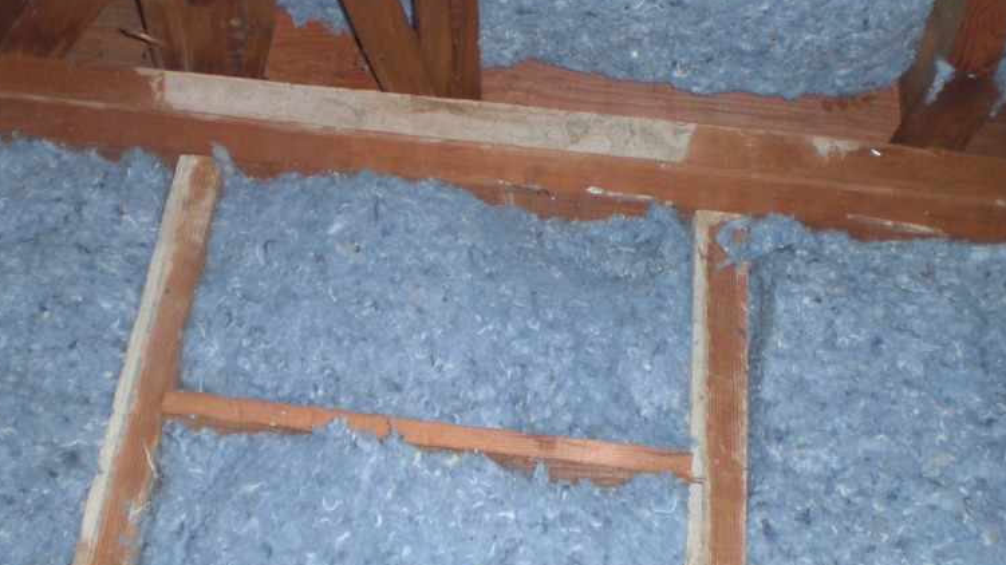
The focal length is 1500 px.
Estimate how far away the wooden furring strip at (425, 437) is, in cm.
107.4
